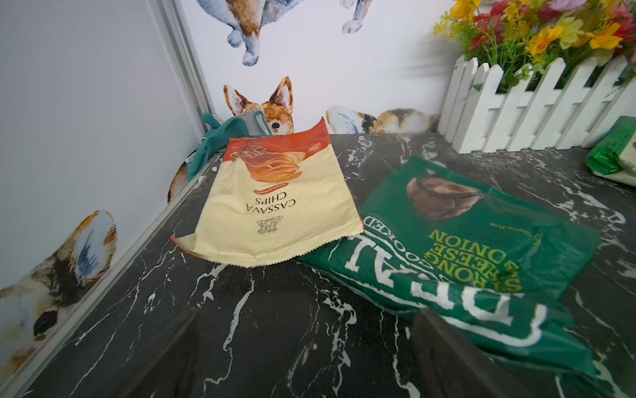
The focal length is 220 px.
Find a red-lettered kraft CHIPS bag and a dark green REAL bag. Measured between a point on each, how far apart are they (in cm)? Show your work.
Red-lettered kraft CHIPS bag: at (279, 206), depth ≈ 28.3 cm
Dark green REAL bag: at (458, 249), depth ≈ 19.1 cm
Gap across the image ≈ 17.0 cm
Depth gap = 28.3 - 19.1 = 9.2 cm
Straight-line distance = sqrt(gap across the image^2 + depth gap^2) = sqrt(17.0^2 + 9.2^2) = 19.3 cm
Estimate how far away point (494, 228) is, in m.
0.19
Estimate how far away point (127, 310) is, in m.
0.21
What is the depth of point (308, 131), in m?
0.44
